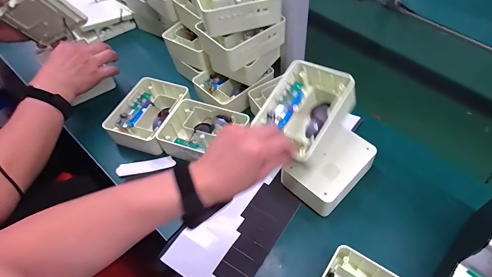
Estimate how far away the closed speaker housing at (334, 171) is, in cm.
52.1
